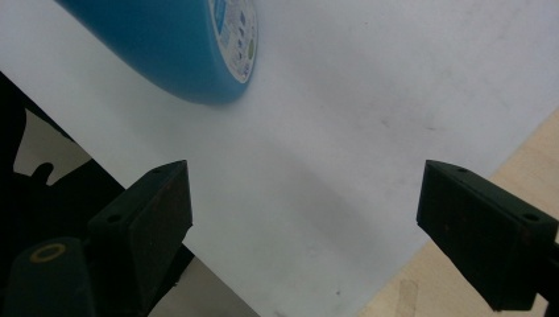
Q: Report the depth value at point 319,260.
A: Approximately 17.5 centimeters
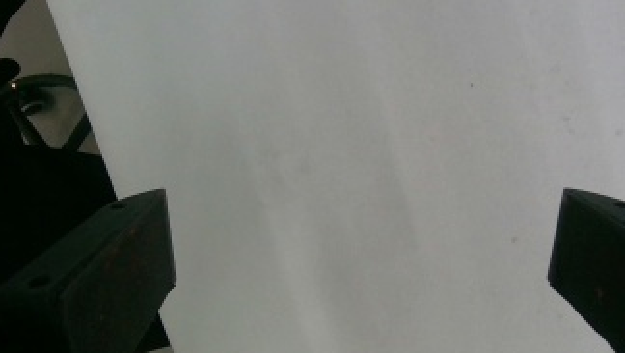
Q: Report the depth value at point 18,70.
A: Approximately 49.2 centimeters
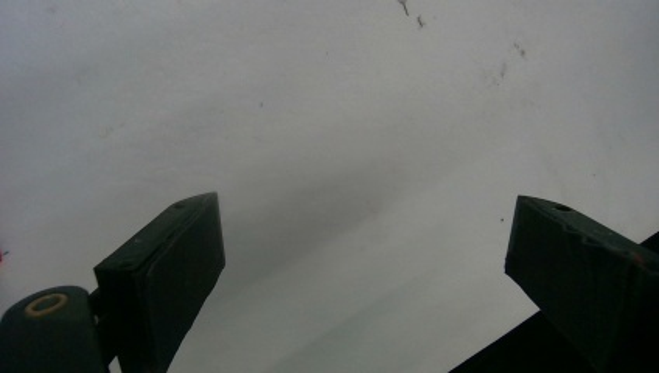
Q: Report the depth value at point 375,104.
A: Approximately 14.6 centimeters
